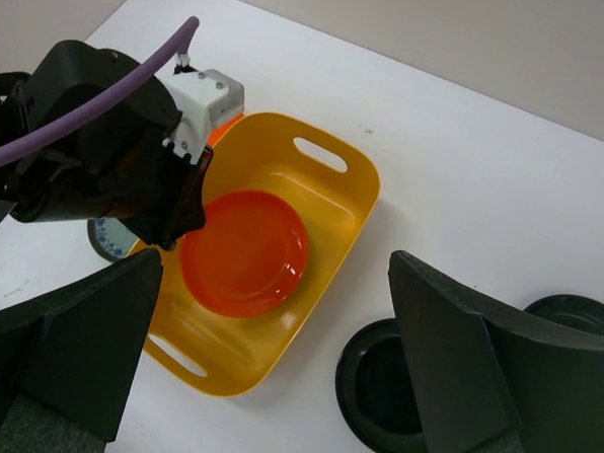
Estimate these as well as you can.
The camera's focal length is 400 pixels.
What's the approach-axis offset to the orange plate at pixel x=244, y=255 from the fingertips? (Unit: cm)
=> 18.2 cm.
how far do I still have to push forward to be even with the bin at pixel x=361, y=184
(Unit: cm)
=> 26.1 cm.
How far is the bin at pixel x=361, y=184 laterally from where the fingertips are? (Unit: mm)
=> Right 95 mm.
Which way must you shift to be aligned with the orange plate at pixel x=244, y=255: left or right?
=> Left.
